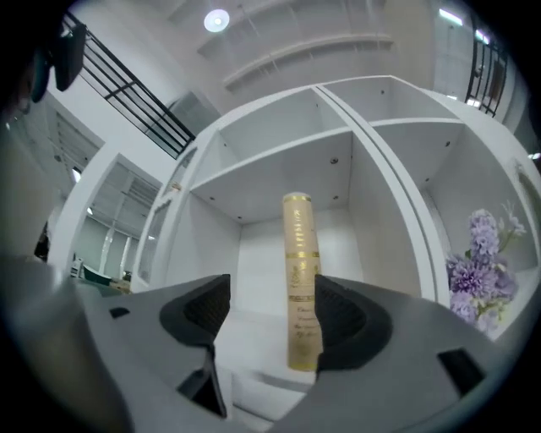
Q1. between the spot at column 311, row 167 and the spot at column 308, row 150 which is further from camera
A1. spot at column 311, row 167

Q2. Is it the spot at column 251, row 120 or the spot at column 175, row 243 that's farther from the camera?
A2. spot at column 251, row 120

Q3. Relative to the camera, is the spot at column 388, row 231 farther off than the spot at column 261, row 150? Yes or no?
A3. No.

